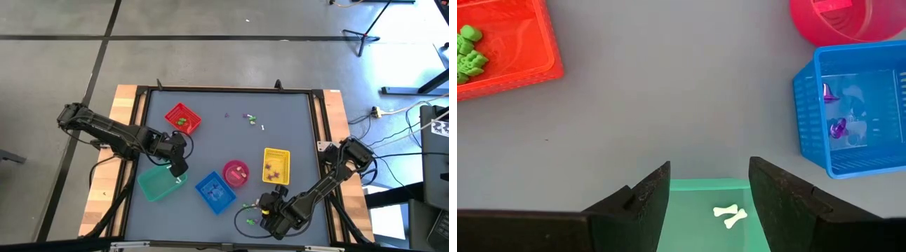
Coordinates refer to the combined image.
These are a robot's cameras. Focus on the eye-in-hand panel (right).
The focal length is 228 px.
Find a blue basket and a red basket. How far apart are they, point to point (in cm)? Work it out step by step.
Blue basket: pixel (878, 140), depth: about 25.3 cm
Red basket: pixel (527, 42), depth: about 21.9 cm
Gap in the image plane: about 38.5 cm
Depth gap = 25.3 - 21.9 = 3.4 cm
Total distance = sqrt(gap in the image plane^2 + depth gap^2) = sqrt(38.5^2 + 3.4^2) = 38.6 cm
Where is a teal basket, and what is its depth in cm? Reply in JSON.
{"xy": [702, 188], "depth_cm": 21.0}
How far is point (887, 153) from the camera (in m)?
0.229
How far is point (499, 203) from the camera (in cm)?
21.6
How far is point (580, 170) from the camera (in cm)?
22.5
